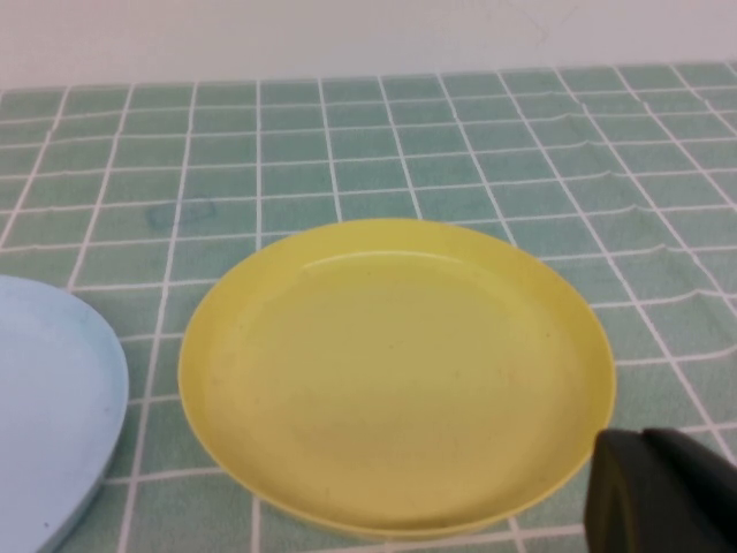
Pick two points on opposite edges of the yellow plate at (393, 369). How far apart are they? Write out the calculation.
Real size ≈ 18.6 cm
Opposite edges: (179, 379), (615, 379)
Size in pixels = 615 − 179 = 436 px
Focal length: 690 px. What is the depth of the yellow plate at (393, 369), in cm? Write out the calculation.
Distance = focal length × real size ÷ size in pixels = 690 × 18.6 ÷ 436 = 29.4 cm
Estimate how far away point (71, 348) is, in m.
0.326
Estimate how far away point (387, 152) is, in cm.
45.5
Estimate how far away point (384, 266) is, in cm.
37.4
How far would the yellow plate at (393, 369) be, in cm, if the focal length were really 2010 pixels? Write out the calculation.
Distance = focal length × real size ÷ size in pixels = 2010 × 18.6 ÷ 436 = 85.7 cm
